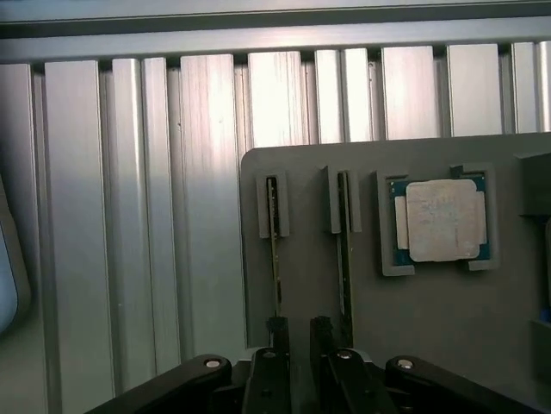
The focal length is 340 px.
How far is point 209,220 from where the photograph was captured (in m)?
0.199

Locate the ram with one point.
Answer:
[275, 250]

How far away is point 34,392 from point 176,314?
9.4cm

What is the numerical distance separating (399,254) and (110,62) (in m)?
0.202

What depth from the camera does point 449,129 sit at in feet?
0.659

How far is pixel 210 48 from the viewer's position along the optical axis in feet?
0.658

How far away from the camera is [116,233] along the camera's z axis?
19.9cm

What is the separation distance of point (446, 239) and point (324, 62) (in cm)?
12.3

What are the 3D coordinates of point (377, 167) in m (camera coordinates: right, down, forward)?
(0.059, -0.025, 0.193)

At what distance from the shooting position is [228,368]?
0.318 ft

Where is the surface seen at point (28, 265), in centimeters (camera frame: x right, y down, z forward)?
(-14.3, 3.1, 19.5)

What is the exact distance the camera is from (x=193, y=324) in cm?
19.7

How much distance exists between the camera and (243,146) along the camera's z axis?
0.662ft

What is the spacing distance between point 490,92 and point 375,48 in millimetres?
74

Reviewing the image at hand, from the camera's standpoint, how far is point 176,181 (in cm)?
20.1

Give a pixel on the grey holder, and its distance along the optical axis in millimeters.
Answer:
(430,332), 192 millimeters
